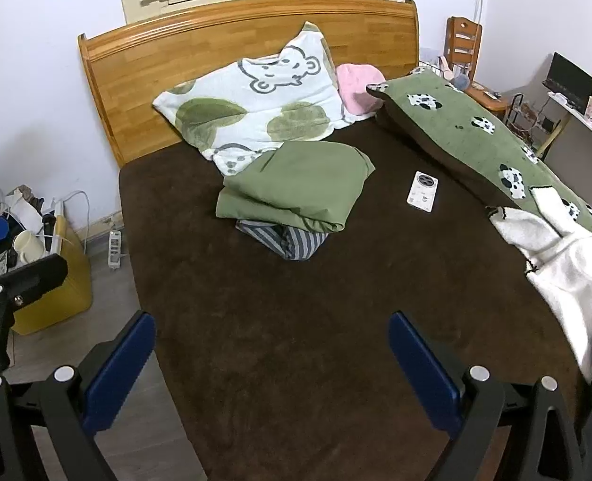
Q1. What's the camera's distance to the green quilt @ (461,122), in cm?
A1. 82.6 cm.

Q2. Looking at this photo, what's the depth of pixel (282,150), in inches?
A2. 27.8 in.

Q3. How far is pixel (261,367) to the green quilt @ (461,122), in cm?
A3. 95.3 cm.

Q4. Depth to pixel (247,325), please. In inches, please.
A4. 21.3 in.

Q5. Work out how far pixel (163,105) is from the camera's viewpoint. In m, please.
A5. 0.788 m.

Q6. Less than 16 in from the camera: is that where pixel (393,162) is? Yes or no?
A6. No.

